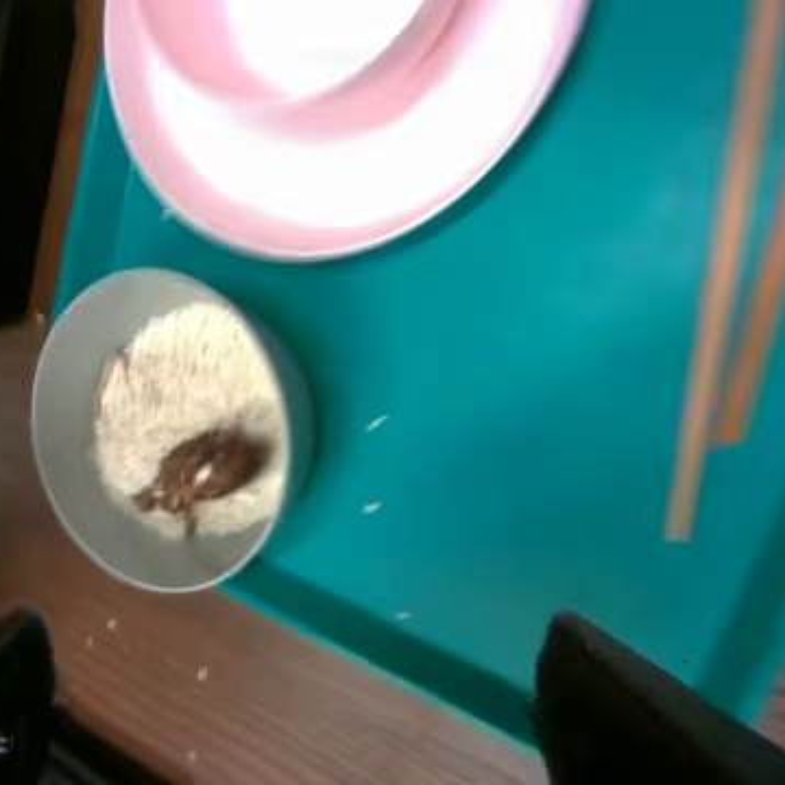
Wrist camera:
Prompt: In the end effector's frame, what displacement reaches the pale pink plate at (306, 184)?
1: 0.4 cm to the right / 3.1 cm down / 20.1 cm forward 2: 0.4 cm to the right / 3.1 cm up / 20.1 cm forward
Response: 2

